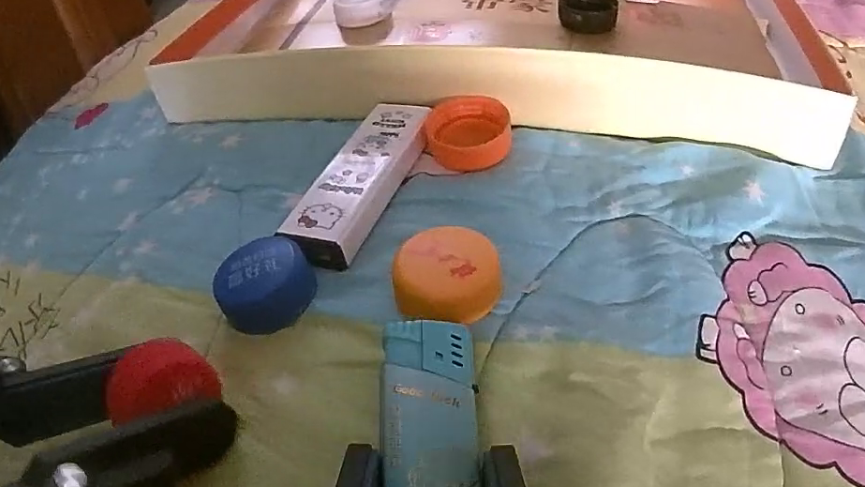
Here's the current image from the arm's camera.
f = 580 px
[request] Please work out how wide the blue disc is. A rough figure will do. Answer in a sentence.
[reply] That'd be about 1 inch.
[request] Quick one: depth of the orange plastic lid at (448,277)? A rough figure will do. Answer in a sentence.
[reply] The orange plastic lid at (448,277) sits about 6 inches away.
